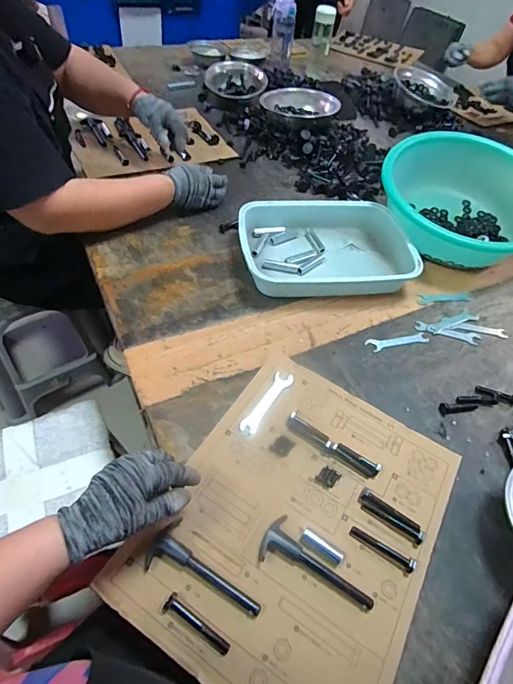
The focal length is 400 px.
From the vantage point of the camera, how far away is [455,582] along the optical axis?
18.15 inches

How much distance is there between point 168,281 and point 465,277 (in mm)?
589

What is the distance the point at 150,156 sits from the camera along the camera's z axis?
1.022m

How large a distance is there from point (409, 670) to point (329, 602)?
95mm

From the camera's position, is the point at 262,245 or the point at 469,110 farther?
the point at 469,110

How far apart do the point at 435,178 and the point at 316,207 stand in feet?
1.062

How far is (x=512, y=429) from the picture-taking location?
0.594 meters

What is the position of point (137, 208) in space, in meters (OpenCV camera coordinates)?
(-0.231, -0.258, 0.778)

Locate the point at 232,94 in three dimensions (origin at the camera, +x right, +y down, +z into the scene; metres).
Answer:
(-0.077, -0.796, 1.298)

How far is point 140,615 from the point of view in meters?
0.414

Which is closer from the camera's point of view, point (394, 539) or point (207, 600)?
point (207, 600)

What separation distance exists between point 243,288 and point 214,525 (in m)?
0.415

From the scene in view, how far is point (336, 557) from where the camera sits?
45.3 cm

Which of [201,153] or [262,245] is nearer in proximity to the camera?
[262,245]

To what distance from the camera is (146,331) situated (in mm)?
650

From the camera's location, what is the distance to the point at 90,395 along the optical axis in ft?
4.665

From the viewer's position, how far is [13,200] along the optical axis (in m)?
0.768

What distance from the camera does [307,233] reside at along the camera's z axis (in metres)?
0.852

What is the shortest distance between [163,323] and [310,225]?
0.392 metres

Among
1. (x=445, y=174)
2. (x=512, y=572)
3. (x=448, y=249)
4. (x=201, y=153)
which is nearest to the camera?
(x=512, y=572)

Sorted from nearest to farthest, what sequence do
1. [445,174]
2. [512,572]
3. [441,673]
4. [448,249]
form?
[441,673]
[512,572]
[448,249]
[445,174]

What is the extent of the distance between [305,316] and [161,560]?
16.85 inches

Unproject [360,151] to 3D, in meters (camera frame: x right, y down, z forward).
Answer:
(0.279, -0.512, 1.083)
